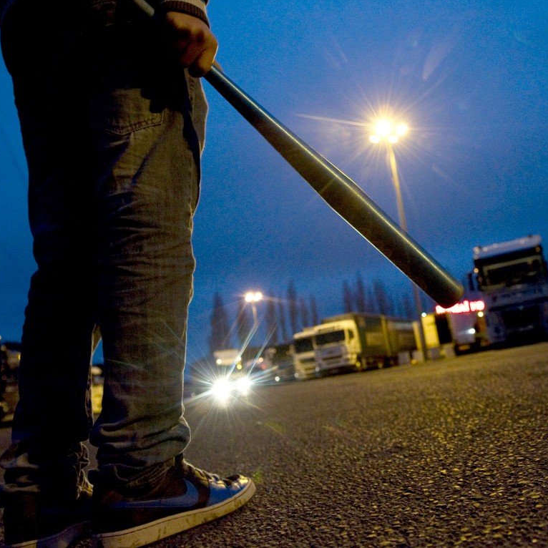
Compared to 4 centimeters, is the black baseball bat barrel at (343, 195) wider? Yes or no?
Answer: Yes
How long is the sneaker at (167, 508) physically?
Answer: 24.5 centimeters
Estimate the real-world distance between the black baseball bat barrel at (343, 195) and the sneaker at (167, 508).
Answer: 54.7 centimeters
